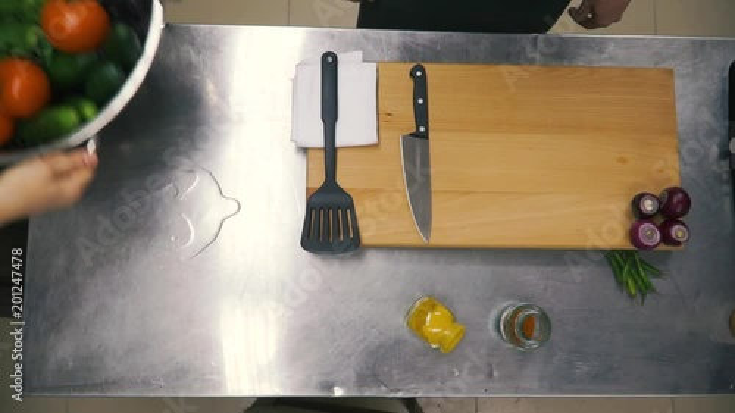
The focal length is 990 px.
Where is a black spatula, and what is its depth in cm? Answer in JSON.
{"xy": [330, 196], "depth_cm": 166.9}
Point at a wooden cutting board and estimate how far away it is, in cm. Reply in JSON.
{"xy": [516, 155], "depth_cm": 171.6}
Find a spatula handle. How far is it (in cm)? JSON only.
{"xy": [330, 113], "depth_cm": 169.6}
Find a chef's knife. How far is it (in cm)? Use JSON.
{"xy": [419, 156], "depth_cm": 170.1}
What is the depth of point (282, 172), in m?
1.753
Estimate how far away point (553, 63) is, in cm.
181.8
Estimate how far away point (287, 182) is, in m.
1.751
